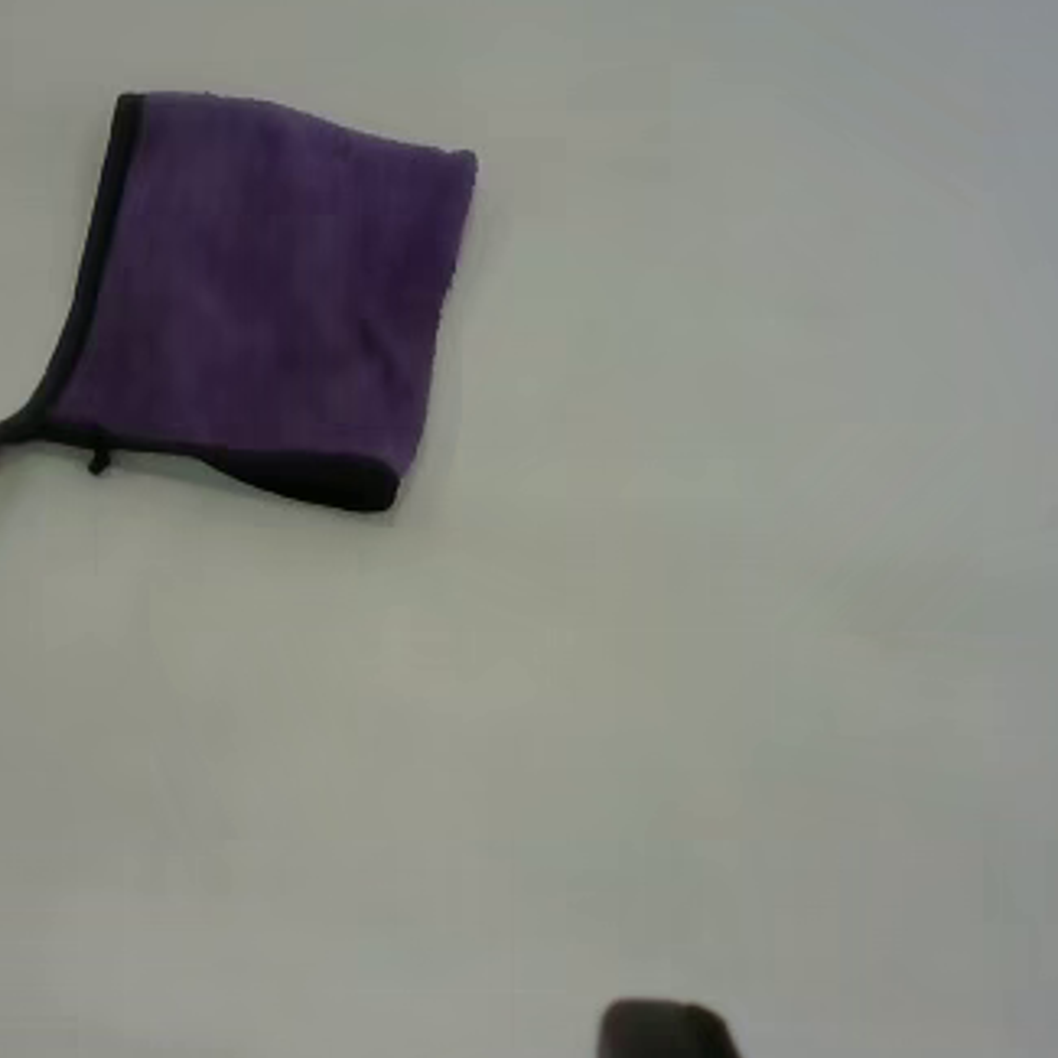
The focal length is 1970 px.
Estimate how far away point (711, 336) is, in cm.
58.8
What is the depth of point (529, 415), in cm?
57.1
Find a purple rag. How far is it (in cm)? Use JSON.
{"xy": [268, 252], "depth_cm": 57.9}
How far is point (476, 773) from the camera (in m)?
0.512
